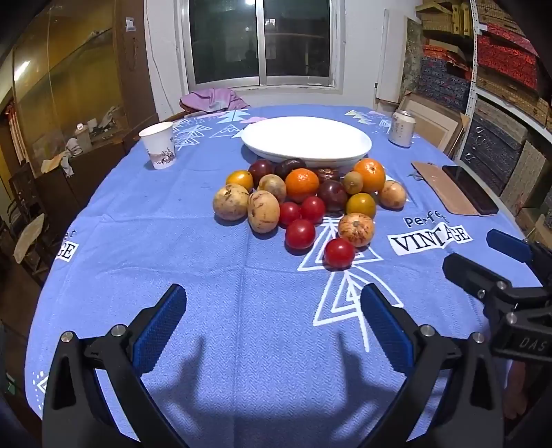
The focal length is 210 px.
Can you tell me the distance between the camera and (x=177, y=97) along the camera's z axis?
47.59 inches

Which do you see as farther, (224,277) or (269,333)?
(224,277)

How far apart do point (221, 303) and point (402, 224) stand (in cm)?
24.2

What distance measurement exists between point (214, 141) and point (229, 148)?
0.218 ft

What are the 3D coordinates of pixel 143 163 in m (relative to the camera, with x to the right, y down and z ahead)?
(-0.298, -0.147, 0.406)

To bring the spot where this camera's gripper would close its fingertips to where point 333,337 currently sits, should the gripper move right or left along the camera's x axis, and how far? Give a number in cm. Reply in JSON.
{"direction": "right", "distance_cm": 4.9}

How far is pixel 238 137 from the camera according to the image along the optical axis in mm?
471

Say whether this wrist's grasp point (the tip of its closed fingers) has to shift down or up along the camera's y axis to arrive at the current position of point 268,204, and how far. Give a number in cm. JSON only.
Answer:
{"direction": "up", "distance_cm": 5.9}

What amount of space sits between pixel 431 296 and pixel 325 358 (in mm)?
126

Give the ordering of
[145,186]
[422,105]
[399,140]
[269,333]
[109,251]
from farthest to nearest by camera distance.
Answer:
[422,105] → [399,140] → [145,186] → [109,251] → [269,333]

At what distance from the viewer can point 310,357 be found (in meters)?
0.14

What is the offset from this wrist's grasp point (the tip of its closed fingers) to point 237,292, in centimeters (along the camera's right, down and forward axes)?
(-3.1, 2.5, 5.5)

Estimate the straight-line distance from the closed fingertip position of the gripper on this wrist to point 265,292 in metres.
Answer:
0.06

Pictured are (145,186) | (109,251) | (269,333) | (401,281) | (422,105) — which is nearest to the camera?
(269,333)

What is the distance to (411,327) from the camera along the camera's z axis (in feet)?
0.22

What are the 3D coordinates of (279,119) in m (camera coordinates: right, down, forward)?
(0.017, -0.260, 0.467)

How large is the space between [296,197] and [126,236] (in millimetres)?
235

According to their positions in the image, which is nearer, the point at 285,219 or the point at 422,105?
the point at 285,219

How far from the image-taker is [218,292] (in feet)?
0.61

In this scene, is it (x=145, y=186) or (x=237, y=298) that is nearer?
(x=237, y=298)

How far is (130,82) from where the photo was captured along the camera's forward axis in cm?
82.6

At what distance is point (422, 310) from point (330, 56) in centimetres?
174.0

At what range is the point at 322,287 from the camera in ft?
0.60

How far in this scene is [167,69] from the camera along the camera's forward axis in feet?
3.40

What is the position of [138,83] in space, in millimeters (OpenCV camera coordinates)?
(-854, -915, 913)

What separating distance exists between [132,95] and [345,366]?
1.49 metres

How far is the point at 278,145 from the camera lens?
407 millimetres
